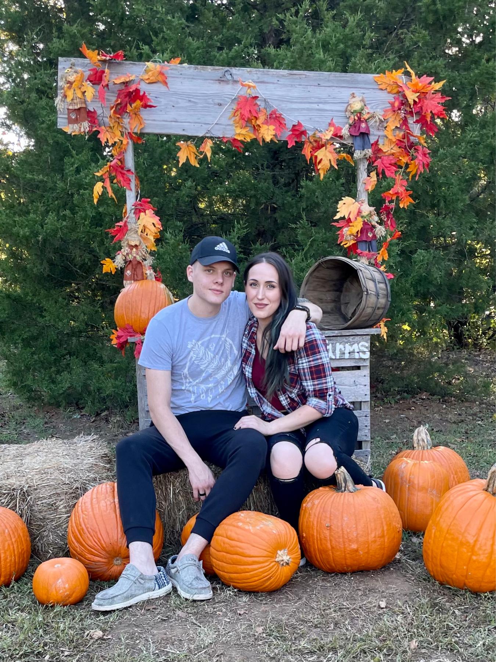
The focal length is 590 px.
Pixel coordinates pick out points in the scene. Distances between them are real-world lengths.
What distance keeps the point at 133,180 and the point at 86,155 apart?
5.27ft

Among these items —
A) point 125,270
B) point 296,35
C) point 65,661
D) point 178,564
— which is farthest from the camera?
point 296,35

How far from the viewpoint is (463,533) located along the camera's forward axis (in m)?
2.18

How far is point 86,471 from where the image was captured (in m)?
2.85

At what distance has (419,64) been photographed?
17.3ft

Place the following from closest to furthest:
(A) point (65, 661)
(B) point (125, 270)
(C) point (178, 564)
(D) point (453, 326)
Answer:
(A) point (65, 661) → (C) point (178, 564) → (B) point (125, 270) → (D) point (453, 326)

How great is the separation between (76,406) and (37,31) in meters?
3.56

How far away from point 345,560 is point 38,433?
3.60 metres

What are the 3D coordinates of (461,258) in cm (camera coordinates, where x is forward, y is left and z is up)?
(554, -200, 68)

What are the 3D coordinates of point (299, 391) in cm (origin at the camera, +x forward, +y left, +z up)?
(269, -24, -28)

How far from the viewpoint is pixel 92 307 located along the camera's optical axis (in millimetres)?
5367

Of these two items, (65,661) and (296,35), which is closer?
(65,661)

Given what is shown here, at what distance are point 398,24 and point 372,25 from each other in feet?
0.81

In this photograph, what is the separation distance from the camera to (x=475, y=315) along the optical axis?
5969 mm

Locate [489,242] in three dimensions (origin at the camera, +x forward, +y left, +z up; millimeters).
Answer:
(5508, -2249, 826)

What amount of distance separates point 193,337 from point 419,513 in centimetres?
136

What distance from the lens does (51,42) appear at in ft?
17.0

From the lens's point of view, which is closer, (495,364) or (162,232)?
(162,232)

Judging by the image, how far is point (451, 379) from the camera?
19.6ft

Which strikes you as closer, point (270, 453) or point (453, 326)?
point (270, 453)

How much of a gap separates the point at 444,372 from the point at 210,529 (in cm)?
402

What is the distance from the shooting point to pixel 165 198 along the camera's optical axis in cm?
520

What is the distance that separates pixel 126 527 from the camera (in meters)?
2.35
